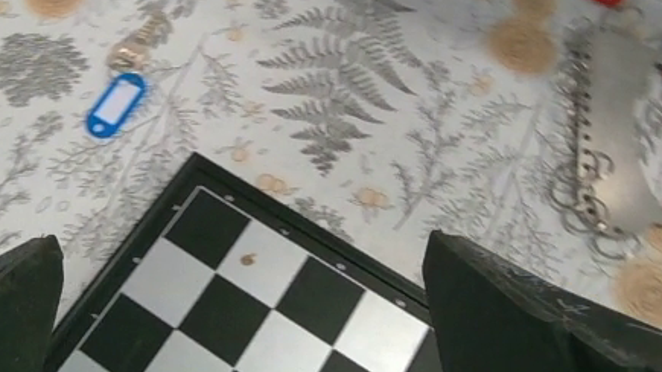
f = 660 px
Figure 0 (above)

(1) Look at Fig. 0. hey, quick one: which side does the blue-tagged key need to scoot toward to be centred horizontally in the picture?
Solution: right
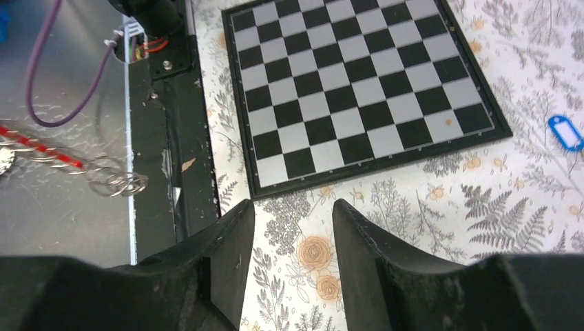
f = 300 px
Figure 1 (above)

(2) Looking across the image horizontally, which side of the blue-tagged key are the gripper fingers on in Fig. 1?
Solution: left
